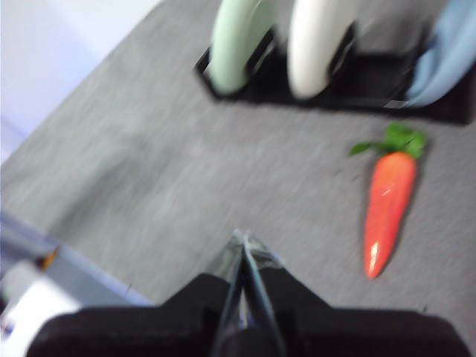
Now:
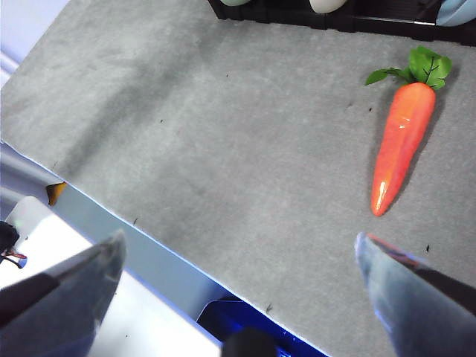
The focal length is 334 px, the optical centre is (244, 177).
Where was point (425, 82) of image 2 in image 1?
[404, 152]
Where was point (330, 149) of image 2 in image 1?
[322, 213]
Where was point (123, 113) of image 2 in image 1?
[121, 183]
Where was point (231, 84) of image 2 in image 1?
[226, 156]
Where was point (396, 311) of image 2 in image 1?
on the gripper
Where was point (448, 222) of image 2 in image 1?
[441, 282]
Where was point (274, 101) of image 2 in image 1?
[267, 170]
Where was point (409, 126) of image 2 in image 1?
[393, 192]
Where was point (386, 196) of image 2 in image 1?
[378, 259]
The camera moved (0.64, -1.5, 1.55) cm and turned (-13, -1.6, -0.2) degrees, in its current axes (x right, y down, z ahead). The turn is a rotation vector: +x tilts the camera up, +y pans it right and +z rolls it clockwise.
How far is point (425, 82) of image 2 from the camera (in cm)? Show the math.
In image 1: (404, 152)
Lens distortion: small
Corrected for the turn = (404, 152) rotated by (13, 1.6, 0.2) degrees = (423, 73)
Shift in y = 73 - 82 = -9 px, too small to triangulate
Depth: about 35.1 cm
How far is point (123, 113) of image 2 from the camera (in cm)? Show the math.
In image 1: (121, 183)
Lens distortion: small
Corrected for the turn = (121, 183) rotated by (13, 1.6, 0.2) degrees = (129, 106)
Shift in y = 106 - 113 = -7 px, too small to triangulate
Depth: about 55.3 cm
